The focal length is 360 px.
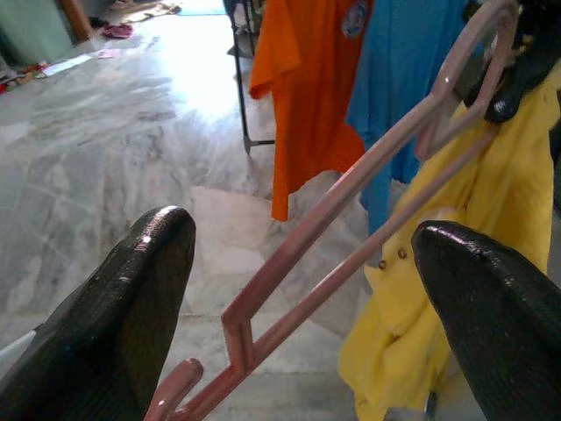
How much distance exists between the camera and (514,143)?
0.287 metres

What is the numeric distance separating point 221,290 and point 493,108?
89.5 cm

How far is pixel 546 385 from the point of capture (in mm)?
61

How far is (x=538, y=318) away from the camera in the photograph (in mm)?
61

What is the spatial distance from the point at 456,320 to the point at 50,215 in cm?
149.2

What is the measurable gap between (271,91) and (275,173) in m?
0.276

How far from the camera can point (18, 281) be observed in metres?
1.089

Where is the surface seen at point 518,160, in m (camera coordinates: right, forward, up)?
(0.198, 0.290, 0.042)

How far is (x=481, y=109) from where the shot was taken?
242 mm

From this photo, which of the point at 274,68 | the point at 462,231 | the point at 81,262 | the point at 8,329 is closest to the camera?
the point at 462,231

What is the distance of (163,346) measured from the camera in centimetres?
8.0

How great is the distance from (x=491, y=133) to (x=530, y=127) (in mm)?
28

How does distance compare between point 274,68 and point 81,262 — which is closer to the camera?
point 274,68

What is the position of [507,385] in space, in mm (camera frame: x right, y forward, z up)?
(44, 67, -34)

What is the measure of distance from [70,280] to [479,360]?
1.234 metres

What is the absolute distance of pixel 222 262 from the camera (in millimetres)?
1095

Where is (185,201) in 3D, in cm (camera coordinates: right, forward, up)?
(-35.3, 129.3, 3.5)

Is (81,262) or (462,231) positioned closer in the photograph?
(462,231)

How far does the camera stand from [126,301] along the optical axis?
0.063 meters

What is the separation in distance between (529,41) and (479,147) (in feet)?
0.269

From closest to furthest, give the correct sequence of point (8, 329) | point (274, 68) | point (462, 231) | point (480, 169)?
1. point (462, 231)
2. point (480, 169)
3. point (274, 68)
4. point (8, 329)

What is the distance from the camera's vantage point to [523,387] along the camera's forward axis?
6.3 cm
